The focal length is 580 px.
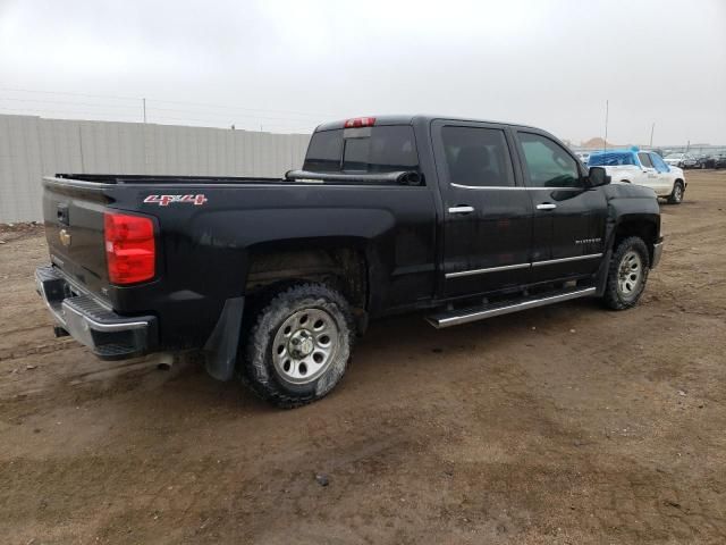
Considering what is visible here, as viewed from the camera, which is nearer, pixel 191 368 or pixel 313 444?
pixel 313 444

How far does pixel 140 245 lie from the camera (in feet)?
10.3

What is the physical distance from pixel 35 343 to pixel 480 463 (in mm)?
4007

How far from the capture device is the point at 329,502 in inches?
114

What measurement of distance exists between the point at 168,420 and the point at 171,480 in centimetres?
75

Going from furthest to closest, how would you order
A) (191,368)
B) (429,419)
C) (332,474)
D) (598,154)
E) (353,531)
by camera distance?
(598,154) → (191,368) → (429,419) → (332,474) → (353,531)

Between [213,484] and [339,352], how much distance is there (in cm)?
130

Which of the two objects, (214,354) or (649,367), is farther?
(649,367)

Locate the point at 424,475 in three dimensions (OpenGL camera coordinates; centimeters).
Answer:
(33, -109, -313)

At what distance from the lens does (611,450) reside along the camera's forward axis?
340cm

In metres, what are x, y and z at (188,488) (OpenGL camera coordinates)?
(-0.91, -1.13, -3.03)

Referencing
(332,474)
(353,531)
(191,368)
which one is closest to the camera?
(353,531)

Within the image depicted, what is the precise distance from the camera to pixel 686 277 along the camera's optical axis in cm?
799

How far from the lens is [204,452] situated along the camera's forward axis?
3.40 metres

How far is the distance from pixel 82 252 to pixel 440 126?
2.75 meters

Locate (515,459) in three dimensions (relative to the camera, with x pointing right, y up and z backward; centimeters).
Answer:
(87, -106, -330)

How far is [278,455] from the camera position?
132 inches

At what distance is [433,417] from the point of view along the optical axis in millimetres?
3836

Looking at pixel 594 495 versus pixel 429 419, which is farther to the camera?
pixel 429 419

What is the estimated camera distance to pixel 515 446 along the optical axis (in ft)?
11.3

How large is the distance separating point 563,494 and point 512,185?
2.78m

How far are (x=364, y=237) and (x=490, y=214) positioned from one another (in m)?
1.27

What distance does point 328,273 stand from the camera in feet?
13.7
